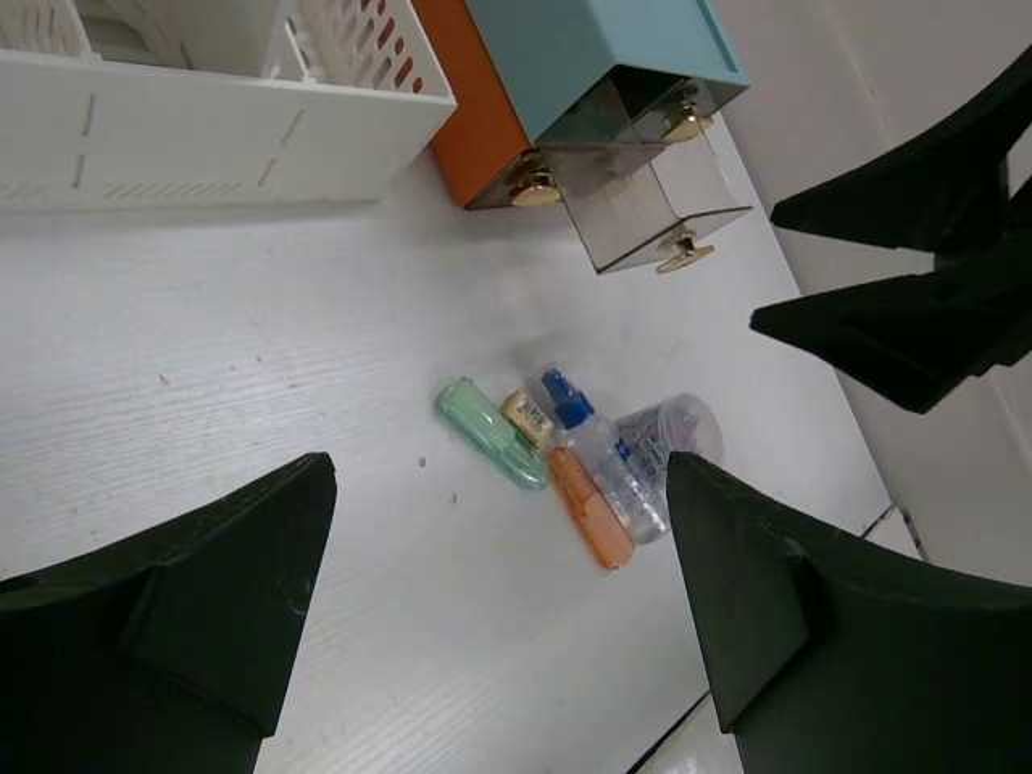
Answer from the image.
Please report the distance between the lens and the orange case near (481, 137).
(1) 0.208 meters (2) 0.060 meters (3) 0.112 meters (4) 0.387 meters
4
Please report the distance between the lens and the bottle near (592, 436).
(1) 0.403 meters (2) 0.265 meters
1
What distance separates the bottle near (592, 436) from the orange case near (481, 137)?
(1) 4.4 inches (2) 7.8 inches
2
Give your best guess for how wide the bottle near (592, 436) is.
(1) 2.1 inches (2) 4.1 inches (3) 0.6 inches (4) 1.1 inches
4
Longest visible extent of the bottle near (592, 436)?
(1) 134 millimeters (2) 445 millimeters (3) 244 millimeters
1
